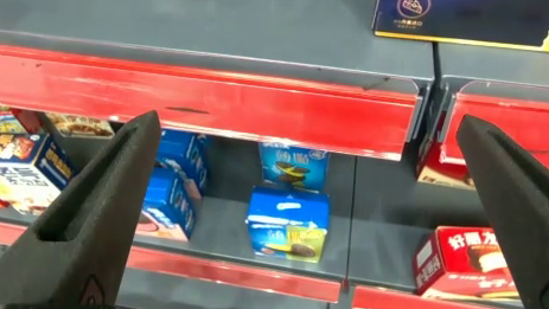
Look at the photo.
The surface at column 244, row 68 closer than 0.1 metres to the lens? no
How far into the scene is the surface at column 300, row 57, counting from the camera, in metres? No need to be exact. Roughly 0.21 metres from the viewpoint.
